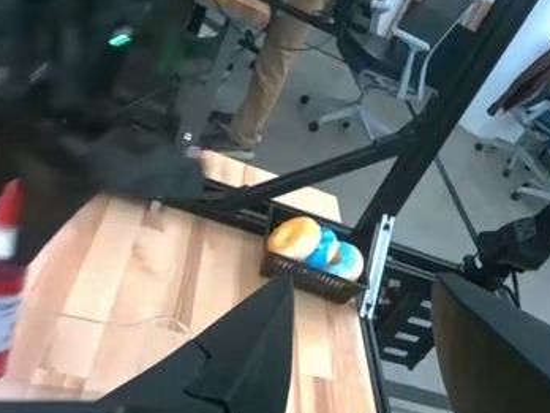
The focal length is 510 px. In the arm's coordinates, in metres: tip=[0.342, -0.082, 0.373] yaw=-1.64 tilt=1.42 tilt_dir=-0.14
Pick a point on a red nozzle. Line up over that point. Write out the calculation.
Red nozzle: pixel (5, 217)
Where the gripper would land: below the image
Offset right in the image ≈ -0.135 m
Offset up in the image ≈ 0.149 m
Image right, in the arm's axes = (cos(yaw), sin(yaw)) = (cos(-1.64), sin(-1.64)) = (-0.069, -0.998)
Image up, in the arm's axes = (-sin(yaw), cos(yaw)) = (0.998, -0.069)
Move = offset right × image right + offset up × image up = -0.135 × (-0.069, -0.998) + 0.149 × (0.998, -0.069) = (0.158, 0.124) m
Goal = tip + move = (0.342, -0.082) + (0.158, 0.124) = (0.500, 0.042) m
Length of the move = √(0.158² + 0.124²) = 0.201 m
Lined up already (within 0.02 m)? 0.201 ≥ 0.02, so no
